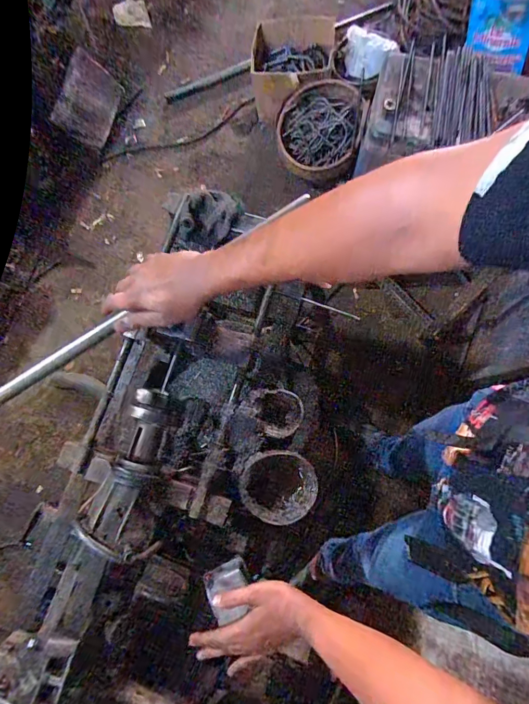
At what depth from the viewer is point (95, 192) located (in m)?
1.574

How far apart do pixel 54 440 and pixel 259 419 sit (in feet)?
3.407

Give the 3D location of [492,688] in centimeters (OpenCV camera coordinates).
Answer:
(43.5, 64.3, 72.2)

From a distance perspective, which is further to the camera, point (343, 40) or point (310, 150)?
point (343, 40)

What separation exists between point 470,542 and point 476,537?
15 mm

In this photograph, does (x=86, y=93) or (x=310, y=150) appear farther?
(x=86, y=93)

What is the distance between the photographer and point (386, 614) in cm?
102.4

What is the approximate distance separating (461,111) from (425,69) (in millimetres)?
170

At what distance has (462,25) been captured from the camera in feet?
5.199

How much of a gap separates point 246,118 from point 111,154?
599mm

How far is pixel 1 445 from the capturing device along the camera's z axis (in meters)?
1.312

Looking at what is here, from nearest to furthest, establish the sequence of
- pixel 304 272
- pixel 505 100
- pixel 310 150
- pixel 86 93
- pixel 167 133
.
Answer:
pixel 304 272
pixel 505 100
pixel 310 150
pixel 86 93
pixel 167 133

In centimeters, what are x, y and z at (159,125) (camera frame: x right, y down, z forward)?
(-46.7, -100.5, 167.7)

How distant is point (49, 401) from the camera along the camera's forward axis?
1.321 m

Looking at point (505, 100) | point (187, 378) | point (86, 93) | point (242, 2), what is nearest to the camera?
point (187, 378)

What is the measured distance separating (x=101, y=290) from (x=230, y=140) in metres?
0.822

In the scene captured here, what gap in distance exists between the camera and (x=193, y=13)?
1.899 m

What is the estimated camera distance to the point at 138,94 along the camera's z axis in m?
1.613

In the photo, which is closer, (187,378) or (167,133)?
(187,378)

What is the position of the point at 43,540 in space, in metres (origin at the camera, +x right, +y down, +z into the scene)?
(-0.641, 0.549, 1.100)

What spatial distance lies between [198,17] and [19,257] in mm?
1530

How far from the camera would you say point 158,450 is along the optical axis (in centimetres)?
57.3

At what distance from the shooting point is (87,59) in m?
1.479
